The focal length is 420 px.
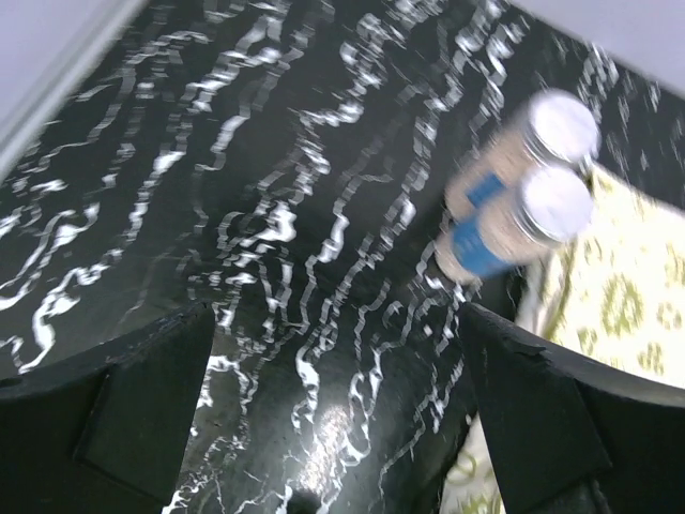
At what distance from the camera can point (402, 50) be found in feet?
1.591

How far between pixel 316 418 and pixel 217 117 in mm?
305

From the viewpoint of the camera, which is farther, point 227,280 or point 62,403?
point 227,280

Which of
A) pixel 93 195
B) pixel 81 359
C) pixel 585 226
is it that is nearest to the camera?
pixel 81 359

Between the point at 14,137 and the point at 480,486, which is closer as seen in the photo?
the point at 480,486

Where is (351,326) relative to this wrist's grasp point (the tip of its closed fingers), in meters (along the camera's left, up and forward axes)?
(-0.009, -0.041, 0.241)

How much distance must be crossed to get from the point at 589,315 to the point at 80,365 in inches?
16.99

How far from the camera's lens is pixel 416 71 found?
0.481 metres

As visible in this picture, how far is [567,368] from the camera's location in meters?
0.089

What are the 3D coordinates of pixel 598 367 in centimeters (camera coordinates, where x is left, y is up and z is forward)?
(-5.7, -2.4, 9.3)

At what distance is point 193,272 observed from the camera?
14.77 inches

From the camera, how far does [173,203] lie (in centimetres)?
38.8

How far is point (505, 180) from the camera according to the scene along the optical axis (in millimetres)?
347

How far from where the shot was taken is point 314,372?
14.70 inches

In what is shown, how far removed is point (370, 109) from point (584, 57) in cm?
31.5

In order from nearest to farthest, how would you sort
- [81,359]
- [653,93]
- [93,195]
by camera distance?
[81,359]
[93,195]
[653,93]

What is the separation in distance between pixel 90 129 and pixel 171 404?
0.375 metres

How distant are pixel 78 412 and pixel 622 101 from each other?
0.656 meters

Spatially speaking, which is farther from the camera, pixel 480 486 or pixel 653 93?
pixel 653 93

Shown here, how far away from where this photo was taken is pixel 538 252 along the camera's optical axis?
1.017ft

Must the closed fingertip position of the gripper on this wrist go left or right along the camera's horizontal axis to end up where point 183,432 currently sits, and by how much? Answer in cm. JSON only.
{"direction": "left", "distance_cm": 4.6}

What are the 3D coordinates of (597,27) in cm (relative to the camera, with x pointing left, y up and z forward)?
(-32.2, 29.6, 52.4)

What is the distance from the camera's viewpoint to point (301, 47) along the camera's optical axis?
1.506 feet

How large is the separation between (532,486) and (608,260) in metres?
0.419

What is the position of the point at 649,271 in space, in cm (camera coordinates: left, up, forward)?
(-32.8, -1.1, 44.3)

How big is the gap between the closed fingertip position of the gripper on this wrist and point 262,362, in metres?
0.239

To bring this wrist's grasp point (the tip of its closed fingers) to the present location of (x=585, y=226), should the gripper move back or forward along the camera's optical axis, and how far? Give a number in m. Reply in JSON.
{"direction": "forward", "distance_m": 0.139}
